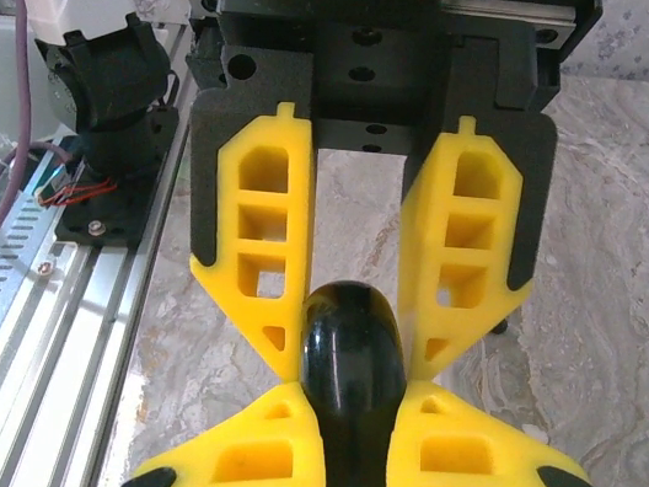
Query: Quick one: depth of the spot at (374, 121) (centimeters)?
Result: It's 13.9cm away.
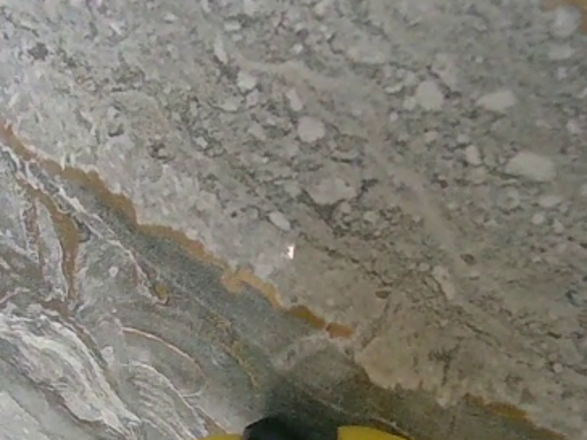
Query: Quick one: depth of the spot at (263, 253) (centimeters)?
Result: It's 8.5cm away.
